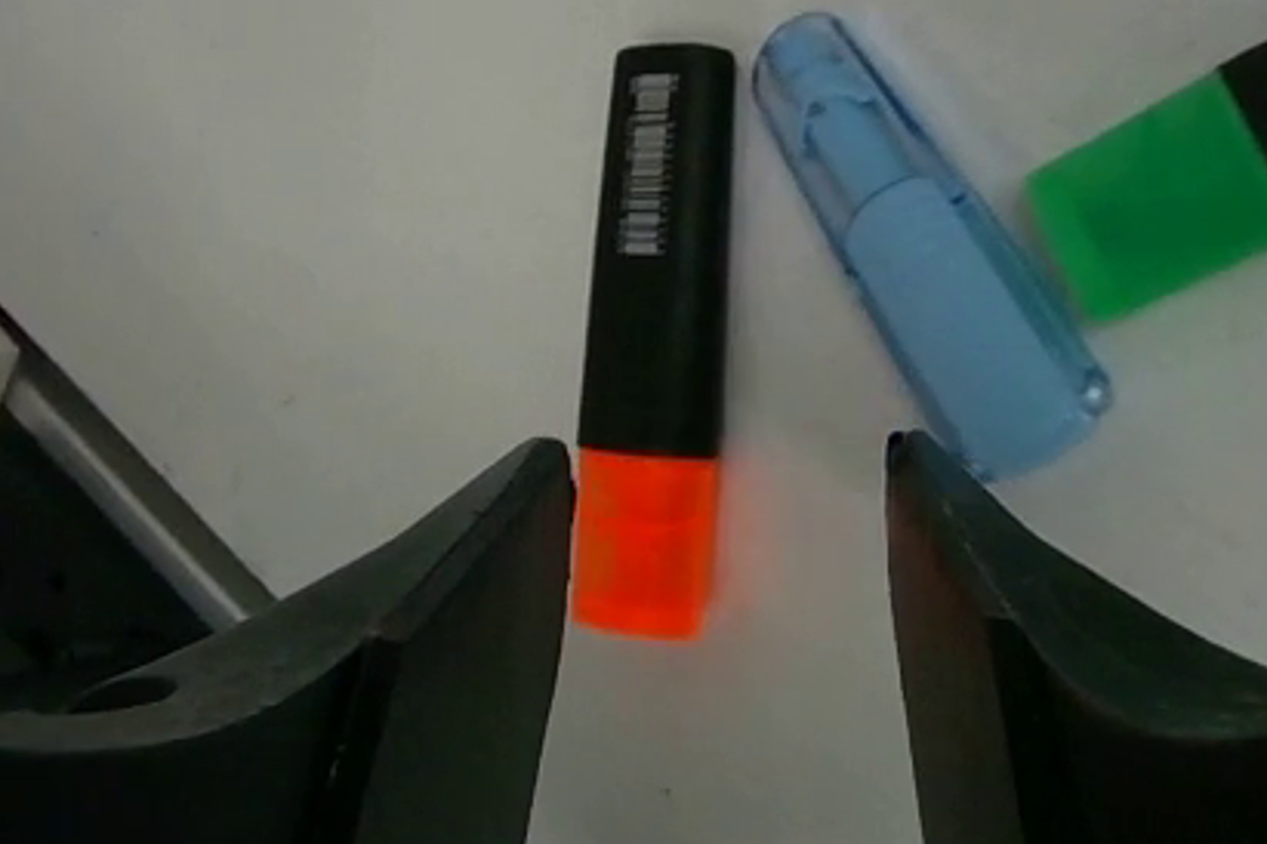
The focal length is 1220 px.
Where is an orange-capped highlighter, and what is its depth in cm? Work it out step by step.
Position in the image: (651, 395)
Edges: (642, 631), (667, 43)
Size in the image = √((667 - 642)² + (631 - 43)²) = 589 px
Physical size ≈ 10.4 cm
Depth = focal length · physical size / size in the image = 1220 · 10.4 / 589 = 21.5 cm
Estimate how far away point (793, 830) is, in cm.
21.5
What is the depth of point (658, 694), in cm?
22.8
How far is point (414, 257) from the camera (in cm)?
25.7
